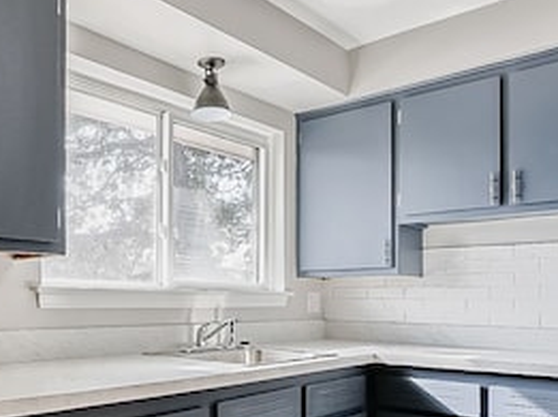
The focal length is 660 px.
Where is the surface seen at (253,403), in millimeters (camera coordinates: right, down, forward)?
(-88, 653, 2158)

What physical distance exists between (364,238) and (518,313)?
791mm

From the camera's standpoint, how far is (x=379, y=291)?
3606 millimetres

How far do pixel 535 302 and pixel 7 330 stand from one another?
90.7 inches

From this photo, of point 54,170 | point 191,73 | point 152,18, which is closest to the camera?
point 54,170

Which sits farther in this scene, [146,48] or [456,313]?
[456,313]

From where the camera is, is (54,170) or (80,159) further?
(80,159)

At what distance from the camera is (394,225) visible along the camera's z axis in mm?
3310

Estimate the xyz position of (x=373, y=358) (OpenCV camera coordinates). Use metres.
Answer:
(0.39, 0.64, 2.79)

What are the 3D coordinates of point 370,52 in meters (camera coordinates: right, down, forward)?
(0.44, -0.76, 3.54)

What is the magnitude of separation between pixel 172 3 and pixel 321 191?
1.45m

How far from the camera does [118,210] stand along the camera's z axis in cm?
274

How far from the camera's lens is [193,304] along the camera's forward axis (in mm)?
2933

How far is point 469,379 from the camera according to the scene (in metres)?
2.62

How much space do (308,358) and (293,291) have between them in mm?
1124

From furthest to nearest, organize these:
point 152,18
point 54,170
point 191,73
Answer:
point 191,73 → point 152,18 → point 54,170

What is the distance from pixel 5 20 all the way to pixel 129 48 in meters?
0.88

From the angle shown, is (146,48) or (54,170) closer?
(54,170)

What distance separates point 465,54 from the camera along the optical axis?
324 cm

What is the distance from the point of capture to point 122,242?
2731 mm

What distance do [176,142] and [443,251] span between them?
143 centimetres

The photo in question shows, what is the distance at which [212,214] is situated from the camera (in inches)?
129

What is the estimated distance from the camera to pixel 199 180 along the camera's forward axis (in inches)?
127
